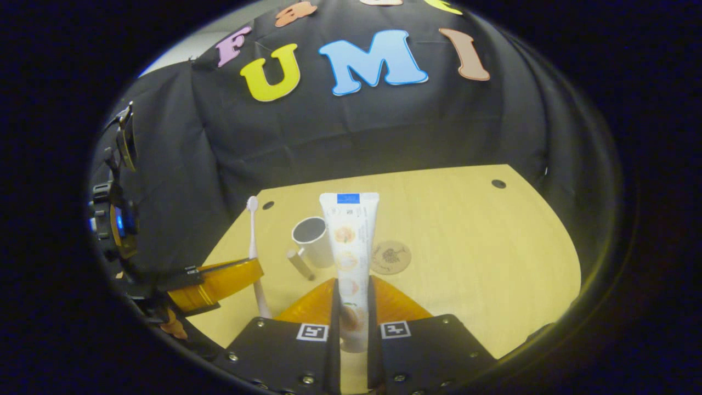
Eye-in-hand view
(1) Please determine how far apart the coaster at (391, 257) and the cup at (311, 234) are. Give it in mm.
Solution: 170 mm
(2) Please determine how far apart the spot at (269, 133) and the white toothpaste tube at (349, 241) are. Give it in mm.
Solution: 850 mm
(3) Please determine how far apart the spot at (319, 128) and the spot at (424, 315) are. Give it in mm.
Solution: 767 mm
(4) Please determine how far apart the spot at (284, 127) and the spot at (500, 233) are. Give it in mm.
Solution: 910 mm
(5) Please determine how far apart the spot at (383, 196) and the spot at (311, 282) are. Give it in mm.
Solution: 357 mm
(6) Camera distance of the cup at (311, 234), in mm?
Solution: It's about 351 mm away.
